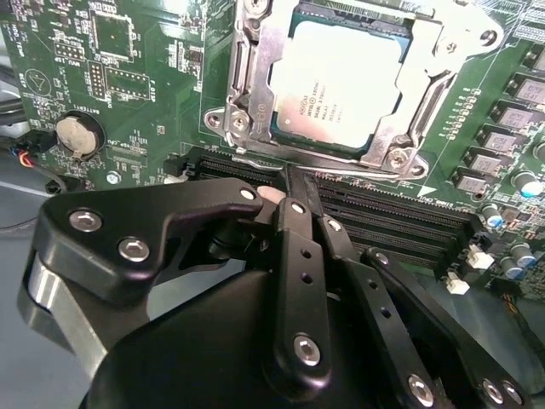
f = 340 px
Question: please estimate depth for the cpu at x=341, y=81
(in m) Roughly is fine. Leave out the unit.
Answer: 0.13

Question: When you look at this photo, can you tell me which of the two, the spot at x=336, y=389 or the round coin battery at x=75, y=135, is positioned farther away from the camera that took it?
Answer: round coin battery at x=75, y=135

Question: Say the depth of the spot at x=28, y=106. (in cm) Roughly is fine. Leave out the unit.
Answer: 16

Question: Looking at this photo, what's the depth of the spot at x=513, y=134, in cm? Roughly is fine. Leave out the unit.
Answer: 14

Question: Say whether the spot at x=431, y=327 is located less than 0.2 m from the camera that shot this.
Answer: Yes.

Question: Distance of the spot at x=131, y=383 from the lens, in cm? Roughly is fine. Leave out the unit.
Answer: 5

